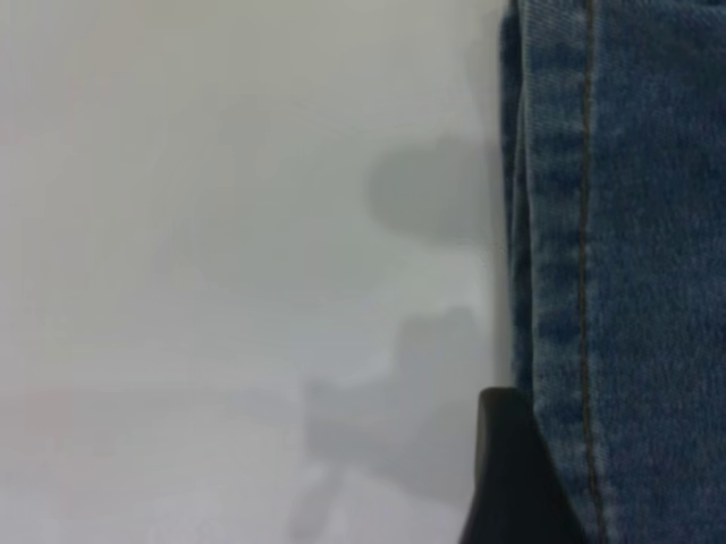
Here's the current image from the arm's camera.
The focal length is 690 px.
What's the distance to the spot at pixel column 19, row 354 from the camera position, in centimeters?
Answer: 22.6 cm
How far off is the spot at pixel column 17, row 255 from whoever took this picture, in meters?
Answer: 0.230 m
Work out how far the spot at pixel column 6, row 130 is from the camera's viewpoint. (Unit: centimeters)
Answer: 23.6 cm
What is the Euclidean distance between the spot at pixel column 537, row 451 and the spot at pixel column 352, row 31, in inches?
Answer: 6.0 in
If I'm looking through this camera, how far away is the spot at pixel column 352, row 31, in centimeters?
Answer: 21.1 cm
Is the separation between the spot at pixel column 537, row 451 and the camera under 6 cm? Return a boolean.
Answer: false
